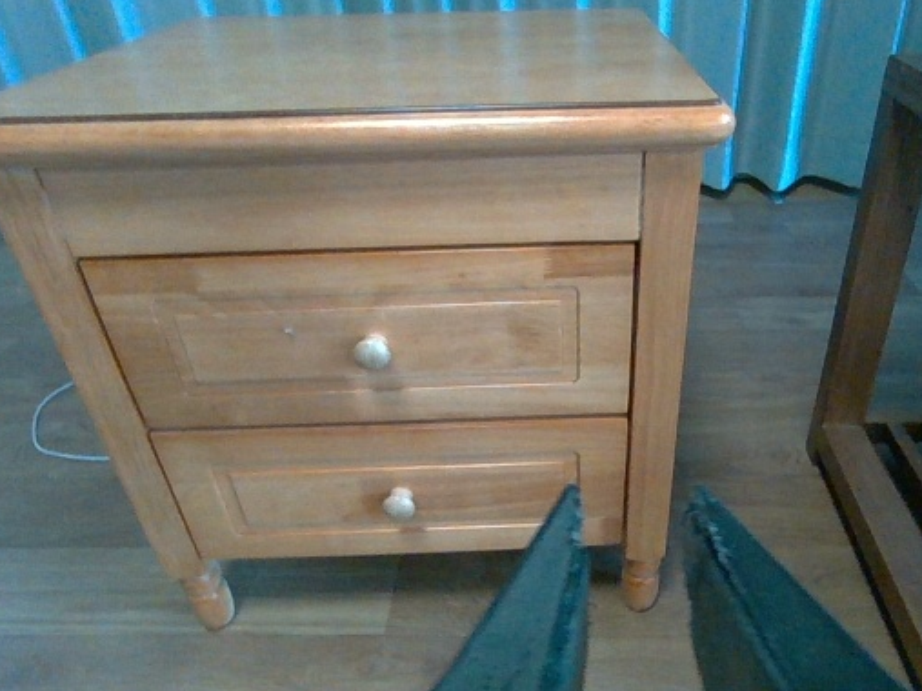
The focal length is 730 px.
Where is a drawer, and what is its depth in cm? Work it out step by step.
Position in the image: (260, 493)
Opposite edges: (177, 496), (622, 481)
Span in pixels = √((622 - 177)² + (496 - 481)²) = 445 px
Actual span ≈ 36.8 cm
Distance from the camera = focal length × actual span / span in pixels = 730 × 36.8 / 445 = 60.4 cm
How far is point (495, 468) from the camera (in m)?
0.590
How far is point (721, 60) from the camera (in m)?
1.495
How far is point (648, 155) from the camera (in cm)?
44.9
